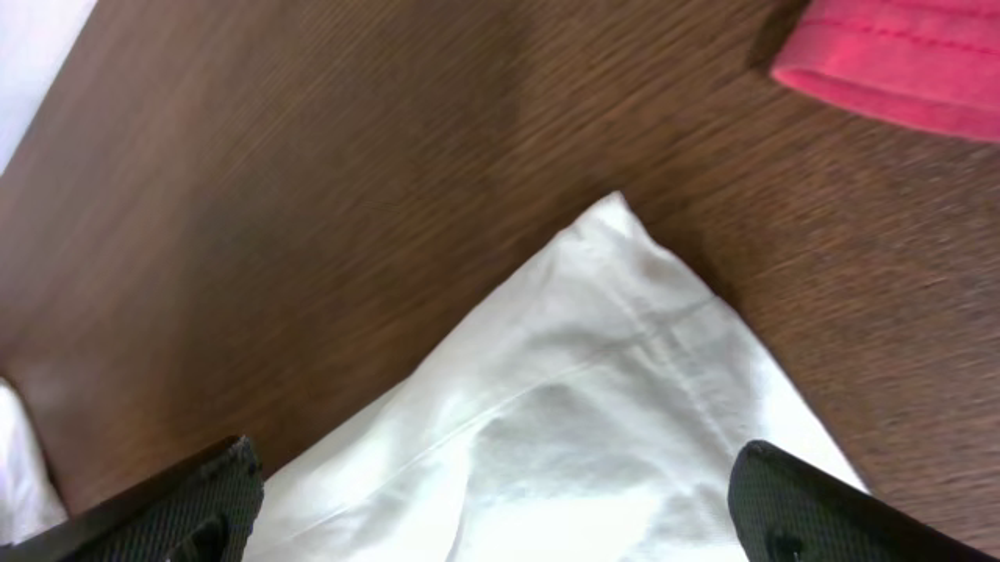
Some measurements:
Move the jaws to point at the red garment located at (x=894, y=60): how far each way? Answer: That's 75 millimetres right and 69 millimetres up.
